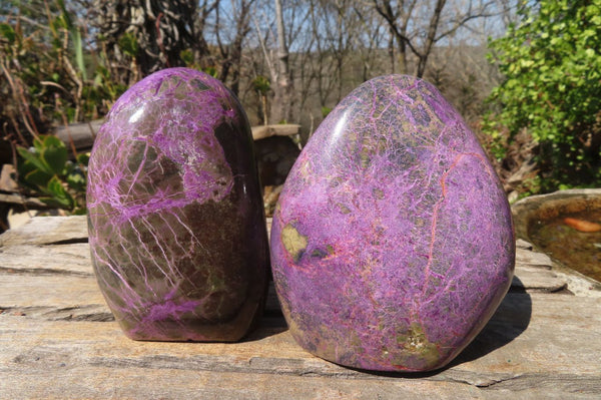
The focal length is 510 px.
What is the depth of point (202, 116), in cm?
44.3
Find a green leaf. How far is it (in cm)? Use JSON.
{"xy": [78, 51], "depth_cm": 118.4}
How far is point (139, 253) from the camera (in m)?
0.447
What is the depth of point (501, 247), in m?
0.425
